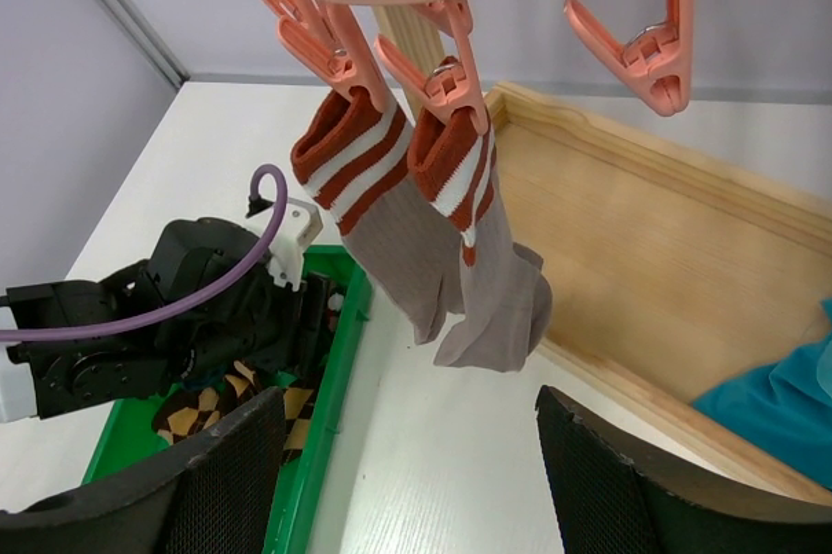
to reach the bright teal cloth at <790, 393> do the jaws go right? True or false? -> true
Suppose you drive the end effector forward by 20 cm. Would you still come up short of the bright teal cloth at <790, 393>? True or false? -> false
